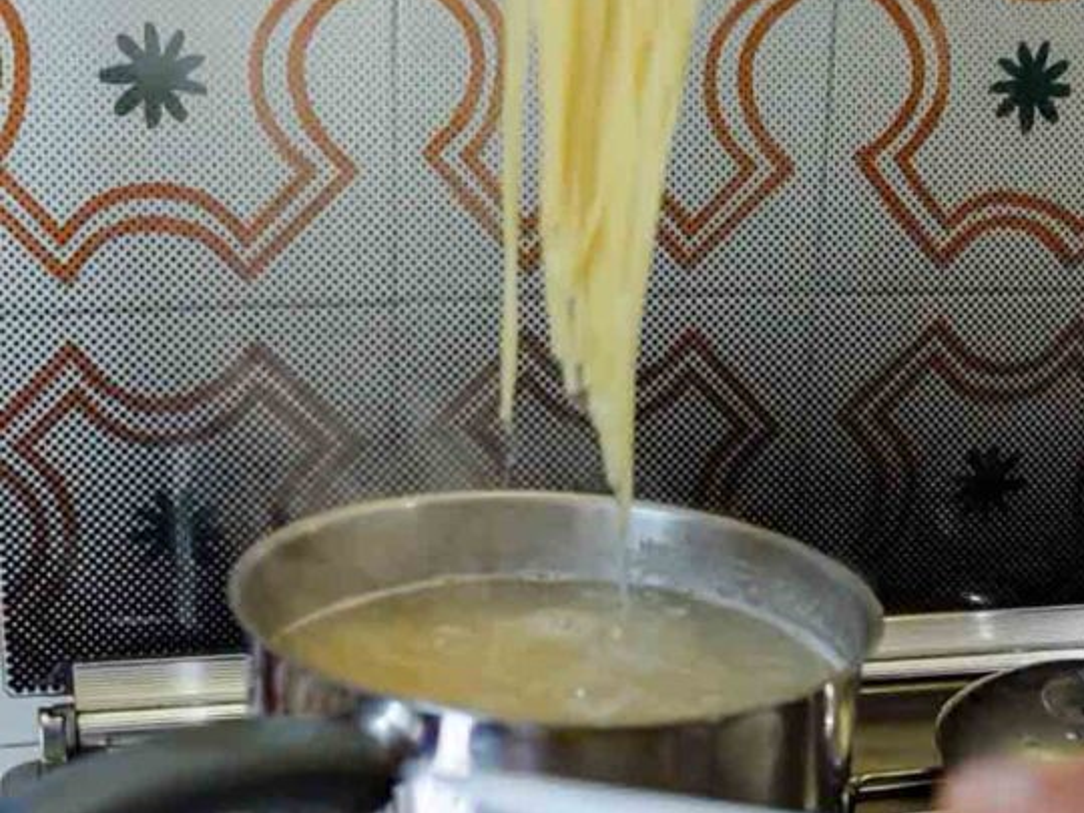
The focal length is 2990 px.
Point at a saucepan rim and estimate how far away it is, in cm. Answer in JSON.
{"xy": [567, 506], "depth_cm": 86.1}
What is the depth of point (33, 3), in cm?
87.7
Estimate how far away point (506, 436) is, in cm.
97.6
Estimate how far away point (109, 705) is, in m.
0.893
